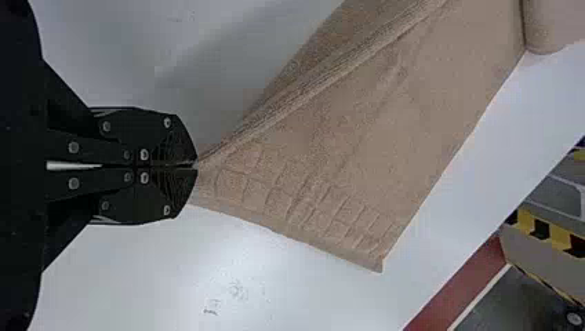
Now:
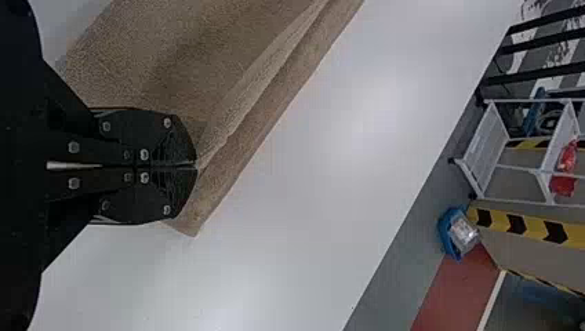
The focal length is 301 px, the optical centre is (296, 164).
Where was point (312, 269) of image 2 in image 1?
[405, 281]
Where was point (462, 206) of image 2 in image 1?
hidden
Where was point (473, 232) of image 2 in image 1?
[498, 227]
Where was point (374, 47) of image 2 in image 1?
[511, 107]
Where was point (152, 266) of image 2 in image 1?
[312, 272]
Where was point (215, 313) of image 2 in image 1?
[338, 305]
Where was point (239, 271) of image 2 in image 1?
[361, 278]
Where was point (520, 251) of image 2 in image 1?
[534, 253]
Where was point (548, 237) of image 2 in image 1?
[569, 250]
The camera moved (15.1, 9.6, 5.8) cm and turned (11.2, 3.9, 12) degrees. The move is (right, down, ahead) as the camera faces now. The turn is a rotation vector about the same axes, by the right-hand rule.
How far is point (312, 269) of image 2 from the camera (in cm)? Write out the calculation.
Same point in image 1: (405, 281)
Lens distortion: small
Without the rotation = (405, 281) rotated by (-11.2, -3.9, -12) degrees = (421, 324)
Parallax in x = 421 - 312 = 109 px
Pixels from centre = 421 - 296 = 125 px
Depth = (focal length · move right - pixels from centre · move ahead) / parallax = (301 · 15.1 - 125 · 5.8) / 109 = (4545.1 - 725) / 109 = 3820.1 / 109 = 35.0 cm
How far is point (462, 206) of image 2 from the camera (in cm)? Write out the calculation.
Same point in image 1: hidden, so can't triangulate
Depth ≈ 206.9 cm
